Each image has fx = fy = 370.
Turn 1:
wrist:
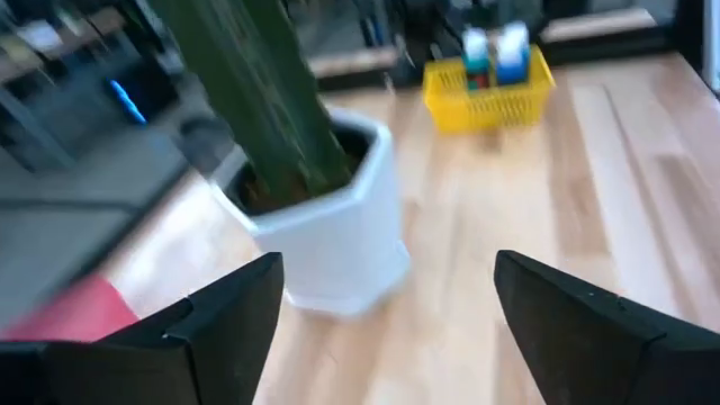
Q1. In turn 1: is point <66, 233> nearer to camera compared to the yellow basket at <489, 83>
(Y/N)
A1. N

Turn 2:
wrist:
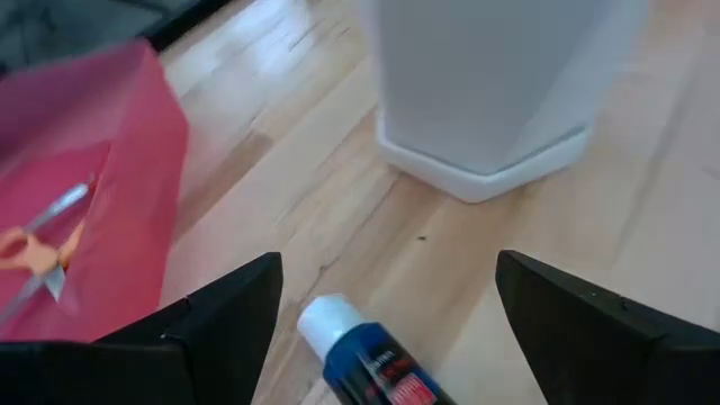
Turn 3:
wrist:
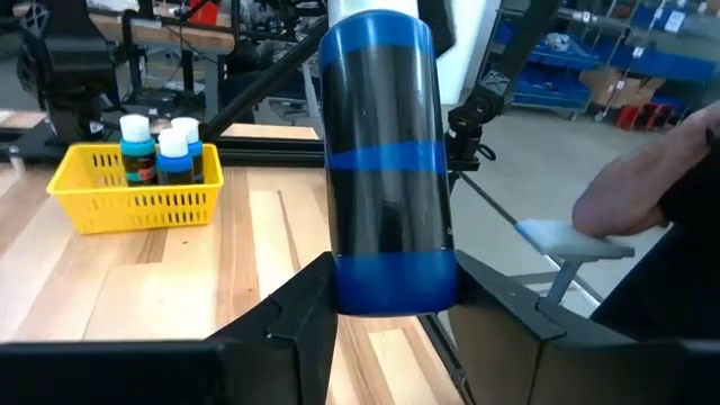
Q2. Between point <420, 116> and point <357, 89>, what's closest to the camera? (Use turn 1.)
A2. point <420, 116>

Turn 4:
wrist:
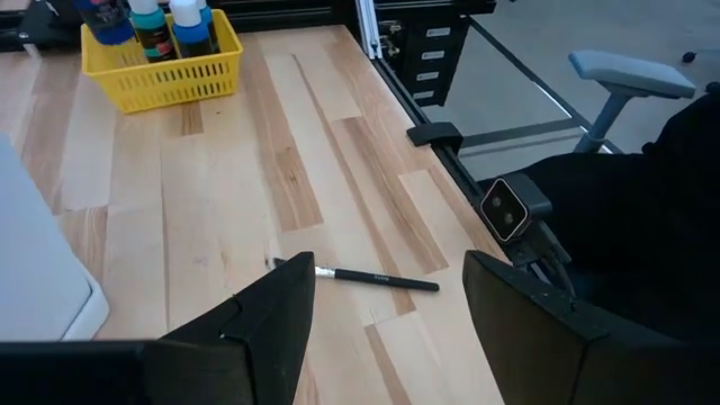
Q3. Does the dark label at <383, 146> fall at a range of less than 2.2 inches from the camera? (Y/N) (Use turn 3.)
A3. N

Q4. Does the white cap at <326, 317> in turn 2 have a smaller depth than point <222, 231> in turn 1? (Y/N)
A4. Y

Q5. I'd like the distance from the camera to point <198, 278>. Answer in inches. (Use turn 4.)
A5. 11.1

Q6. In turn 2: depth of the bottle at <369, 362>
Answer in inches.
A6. 5.5

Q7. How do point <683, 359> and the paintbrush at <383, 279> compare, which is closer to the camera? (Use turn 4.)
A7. point <683, 359>

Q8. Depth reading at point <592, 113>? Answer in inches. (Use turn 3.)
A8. 179.6

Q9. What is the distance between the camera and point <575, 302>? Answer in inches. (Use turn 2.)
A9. 2.9

